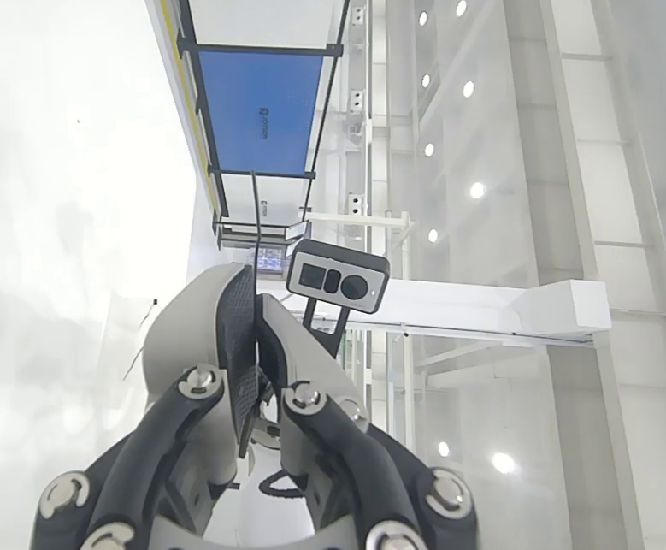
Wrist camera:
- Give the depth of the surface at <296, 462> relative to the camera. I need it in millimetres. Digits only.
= 94
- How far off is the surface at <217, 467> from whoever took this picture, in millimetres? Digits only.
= 95
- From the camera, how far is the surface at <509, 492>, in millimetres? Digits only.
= 3379
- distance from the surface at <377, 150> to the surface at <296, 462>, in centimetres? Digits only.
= 535.3
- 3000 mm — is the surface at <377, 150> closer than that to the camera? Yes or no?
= No
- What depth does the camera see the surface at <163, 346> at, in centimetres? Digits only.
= 10.4
